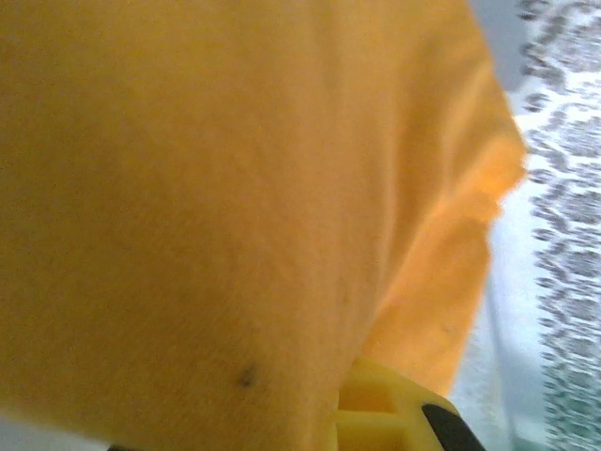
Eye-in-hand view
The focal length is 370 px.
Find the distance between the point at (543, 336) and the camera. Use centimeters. 38.3 cm
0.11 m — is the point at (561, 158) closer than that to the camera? no
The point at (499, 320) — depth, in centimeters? 38.8 cm
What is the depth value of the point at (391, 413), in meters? 0.062 m
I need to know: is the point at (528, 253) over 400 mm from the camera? no
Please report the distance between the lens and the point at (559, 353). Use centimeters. 38.8 cm
